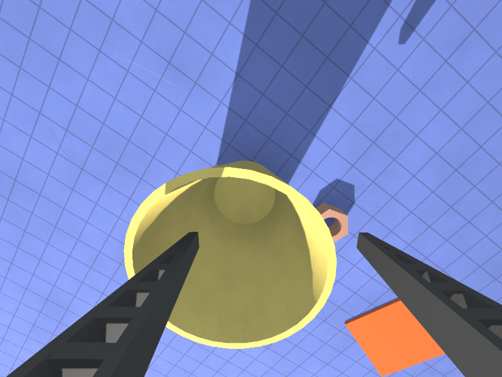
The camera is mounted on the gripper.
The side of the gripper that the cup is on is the left.
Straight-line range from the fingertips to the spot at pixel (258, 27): 5.1 inches.
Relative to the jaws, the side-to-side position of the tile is 4.9 inches to the right.
